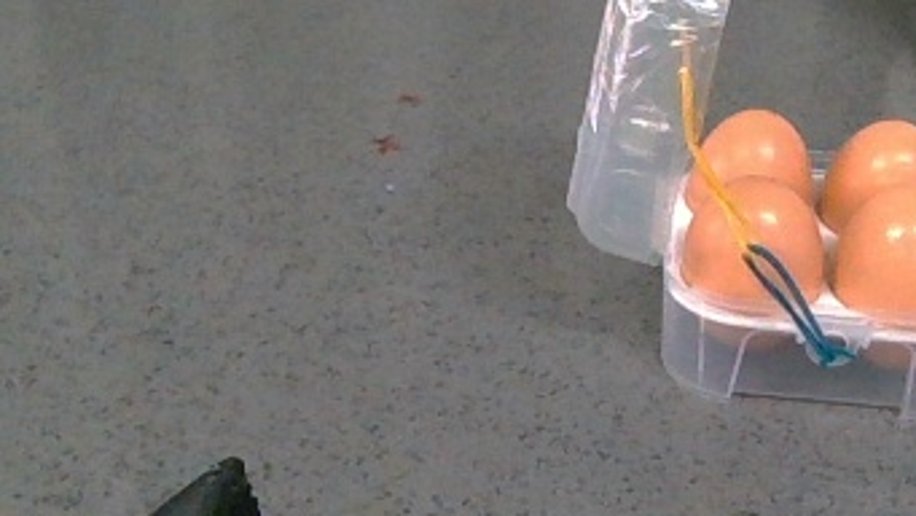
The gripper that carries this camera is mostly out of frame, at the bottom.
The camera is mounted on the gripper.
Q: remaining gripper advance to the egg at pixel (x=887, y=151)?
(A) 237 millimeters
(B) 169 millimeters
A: A
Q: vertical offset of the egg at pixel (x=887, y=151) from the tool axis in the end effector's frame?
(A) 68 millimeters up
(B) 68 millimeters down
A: B
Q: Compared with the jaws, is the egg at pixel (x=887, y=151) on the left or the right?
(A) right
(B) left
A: A
